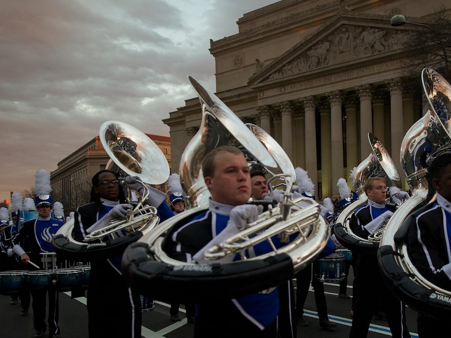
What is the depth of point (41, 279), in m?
7.000
